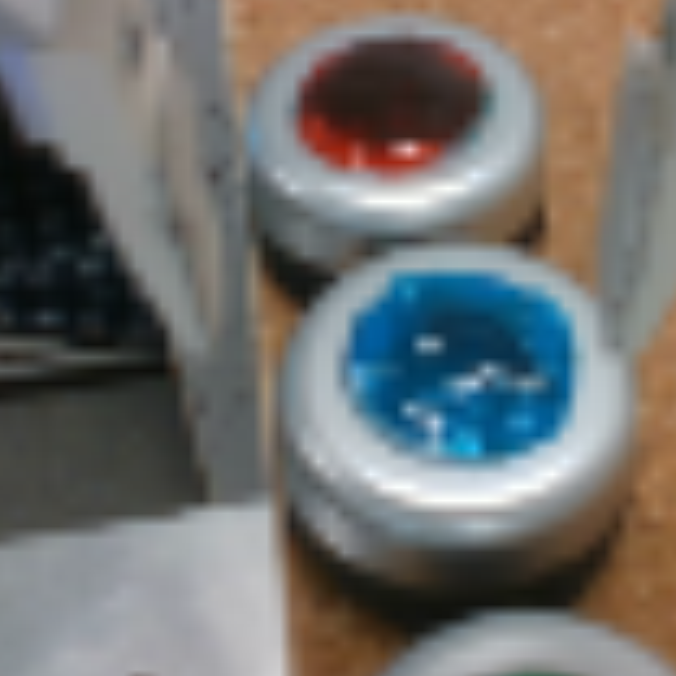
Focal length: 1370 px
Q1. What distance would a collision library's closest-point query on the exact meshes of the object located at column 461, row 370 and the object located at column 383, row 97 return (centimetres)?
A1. 4 cm.

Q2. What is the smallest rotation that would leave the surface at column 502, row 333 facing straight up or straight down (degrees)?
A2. 8°.

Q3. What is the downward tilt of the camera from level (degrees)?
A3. 51°.

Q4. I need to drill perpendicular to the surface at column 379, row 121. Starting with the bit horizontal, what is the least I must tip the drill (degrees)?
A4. 82°.

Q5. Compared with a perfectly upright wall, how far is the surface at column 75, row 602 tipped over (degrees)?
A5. 90°.

